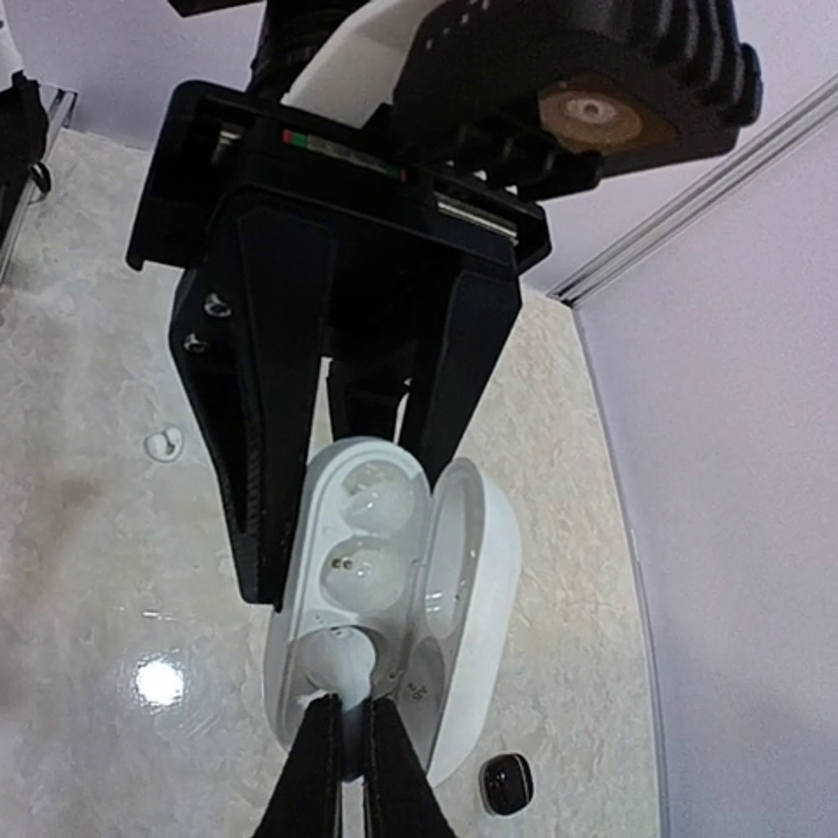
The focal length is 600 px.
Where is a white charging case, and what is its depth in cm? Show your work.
Location: (454, 542)
Edges: (287, 582), (506, 636)
Span in the image = √((506 - 287)² + (636 - 582)²) = 226 px
Physical span ≈ 4.1 cm
Depth = focal length · physical span / span in the image = 600 · 4.1 / 226 = 10.9 cm
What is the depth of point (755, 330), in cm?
58.8
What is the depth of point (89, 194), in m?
0.48
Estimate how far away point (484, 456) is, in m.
0.59
